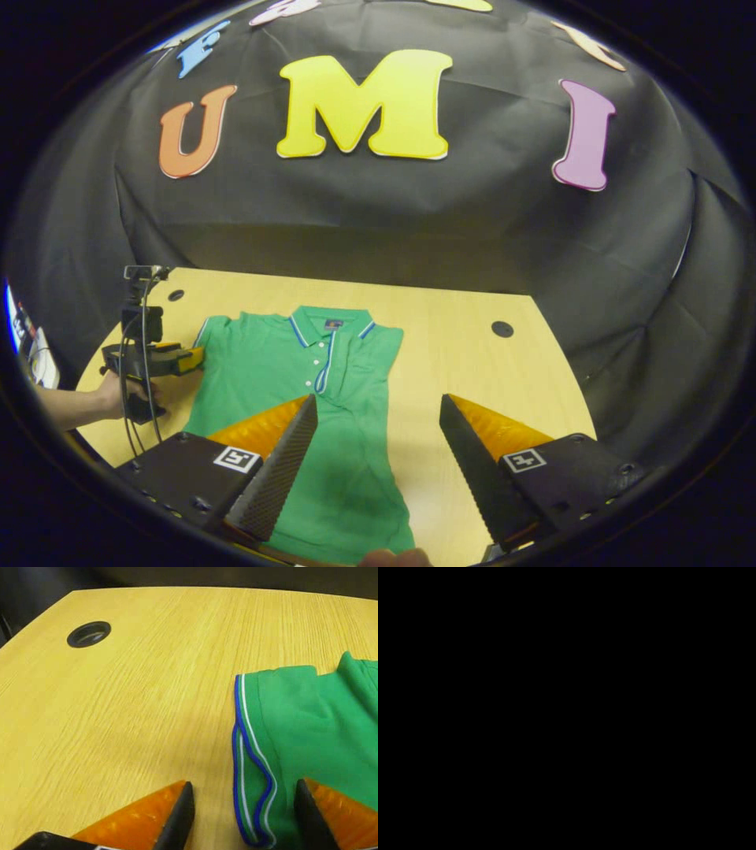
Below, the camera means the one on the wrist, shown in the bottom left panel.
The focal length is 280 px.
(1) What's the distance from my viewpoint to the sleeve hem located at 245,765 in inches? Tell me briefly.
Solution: Maybe 6.2 inches.
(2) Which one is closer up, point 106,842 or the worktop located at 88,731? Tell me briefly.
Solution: That would be point 106,842.
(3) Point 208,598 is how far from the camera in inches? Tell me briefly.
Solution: It's about 12.5 inches away.
